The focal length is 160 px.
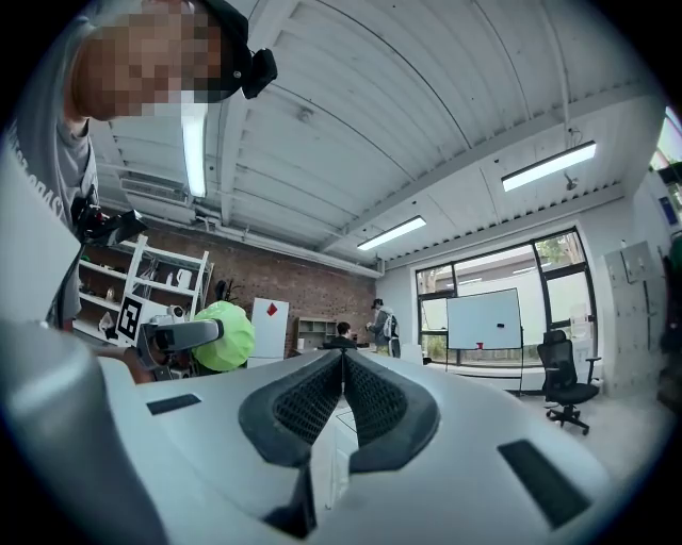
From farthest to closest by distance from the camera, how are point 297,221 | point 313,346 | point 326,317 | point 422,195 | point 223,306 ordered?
point 326,317, point 313,346, point 297,221, point 422,195, point 223,306

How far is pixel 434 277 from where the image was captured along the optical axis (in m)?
3.610

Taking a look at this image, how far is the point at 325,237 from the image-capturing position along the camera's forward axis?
11.041 ft

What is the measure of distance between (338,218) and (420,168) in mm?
1498

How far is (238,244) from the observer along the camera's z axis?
2.750 meters

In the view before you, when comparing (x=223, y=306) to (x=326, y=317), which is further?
(x=326, y=317)

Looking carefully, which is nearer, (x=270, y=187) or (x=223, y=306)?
(x=223, y=306)

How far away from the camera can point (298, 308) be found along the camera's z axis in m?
3.234

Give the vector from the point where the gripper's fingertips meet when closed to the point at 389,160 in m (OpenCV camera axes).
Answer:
(0.529, -1.294, 1.418)

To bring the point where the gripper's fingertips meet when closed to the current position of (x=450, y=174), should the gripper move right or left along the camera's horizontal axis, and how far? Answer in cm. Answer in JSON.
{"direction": "right", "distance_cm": 114.0}

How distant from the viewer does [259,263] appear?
293.2cm

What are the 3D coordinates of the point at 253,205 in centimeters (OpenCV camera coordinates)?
(-146.7, -110.5, 235.4)

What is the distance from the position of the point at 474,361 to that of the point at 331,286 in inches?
138.36

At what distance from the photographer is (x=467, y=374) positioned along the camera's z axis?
6.879ft

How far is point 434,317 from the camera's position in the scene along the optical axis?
344.1 centimetres

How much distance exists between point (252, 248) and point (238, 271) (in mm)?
537

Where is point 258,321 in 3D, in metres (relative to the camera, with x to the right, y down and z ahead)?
(-1.220, 0.721, 2.148)

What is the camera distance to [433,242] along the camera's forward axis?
3.210 metres

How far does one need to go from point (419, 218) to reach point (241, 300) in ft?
10.251

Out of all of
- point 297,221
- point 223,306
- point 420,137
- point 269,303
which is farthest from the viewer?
point 297,221

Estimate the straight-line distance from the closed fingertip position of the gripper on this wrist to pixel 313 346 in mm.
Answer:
3453

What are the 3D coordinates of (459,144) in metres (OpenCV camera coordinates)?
(1.202, -1.315, 1.158)

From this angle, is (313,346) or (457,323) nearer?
(457,323)

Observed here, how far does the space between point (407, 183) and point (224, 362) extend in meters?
2.291

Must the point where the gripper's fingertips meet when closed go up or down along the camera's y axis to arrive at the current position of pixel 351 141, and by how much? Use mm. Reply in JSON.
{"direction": "up", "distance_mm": 1373}

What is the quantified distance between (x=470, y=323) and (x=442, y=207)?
1960 mm

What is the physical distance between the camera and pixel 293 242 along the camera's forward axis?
3576 mm
